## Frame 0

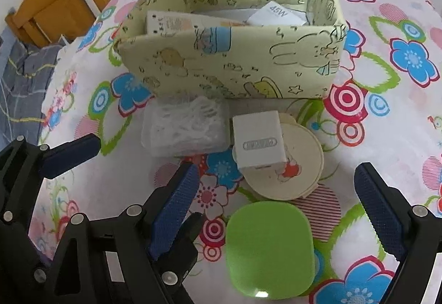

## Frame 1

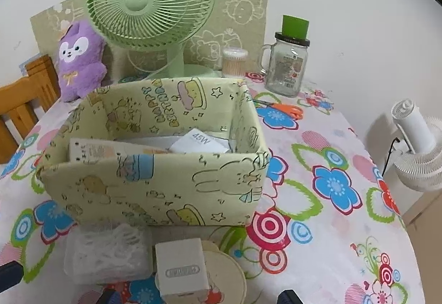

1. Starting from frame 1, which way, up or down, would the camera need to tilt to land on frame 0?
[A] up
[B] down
B
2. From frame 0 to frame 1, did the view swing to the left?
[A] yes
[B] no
B
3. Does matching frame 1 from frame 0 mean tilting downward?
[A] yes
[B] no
B
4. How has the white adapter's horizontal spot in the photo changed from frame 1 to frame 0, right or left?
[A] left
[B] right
B
